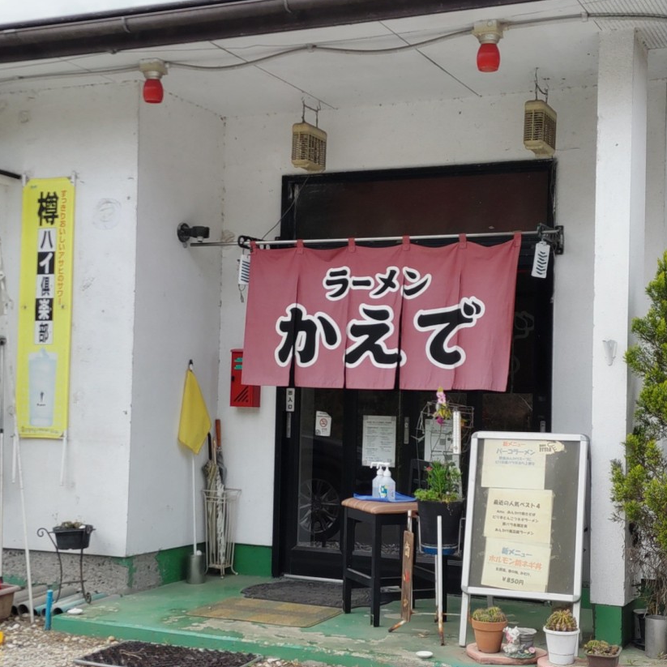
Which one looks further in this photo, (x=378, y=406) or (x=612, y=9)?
(x=378, y=406)

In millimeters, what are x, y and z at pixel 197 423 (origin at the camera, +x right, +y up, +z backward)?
(-1209, -800, -8527)

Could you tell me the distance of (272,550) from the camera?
8601 millimetres

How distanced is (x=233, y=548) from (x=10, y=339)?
2701 millimetres

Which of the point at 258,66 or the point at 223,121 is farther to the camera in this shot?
the point at 223,121

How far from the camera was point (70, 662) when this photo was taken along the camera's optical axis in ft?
20.7

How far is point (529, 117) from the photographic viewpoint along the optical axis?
7.43m

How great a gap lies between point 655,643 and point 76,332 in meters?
5.08

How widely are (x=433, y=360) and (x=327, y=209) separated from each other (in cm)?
198

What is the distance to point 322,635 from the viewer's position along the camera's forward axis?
21.6 feet

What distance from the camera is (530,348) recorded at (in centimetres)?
785

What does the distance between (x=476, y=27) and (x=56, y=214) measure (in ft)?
12.7

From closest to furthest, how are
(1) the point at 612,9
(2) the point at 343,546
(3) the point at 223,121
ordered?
(1) the point at 612,9 → (2) the point at 343,546 → (3) the point at 223,121

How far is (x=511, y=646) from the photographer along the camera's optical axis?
5.90 m

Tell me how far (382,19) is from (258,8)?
0.85m

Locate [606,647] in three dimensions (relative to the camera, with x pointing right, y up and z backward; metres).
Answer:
(1.64, -1.89, -5.68)

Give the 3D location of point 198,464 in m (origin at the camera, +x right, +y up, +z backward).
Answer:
(-1.22, -1.19, -8.68)

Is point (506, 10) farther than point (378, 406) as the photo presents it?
No

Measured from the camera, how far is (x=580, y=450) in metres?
6.17

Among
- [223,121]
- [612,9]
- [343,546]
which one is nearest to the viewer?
[612,9]

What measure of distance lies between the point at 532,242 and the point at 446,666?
11.5ft

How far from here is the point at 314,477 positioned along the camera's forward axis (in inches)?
338

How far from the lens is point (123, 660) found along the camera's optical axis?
6293mm
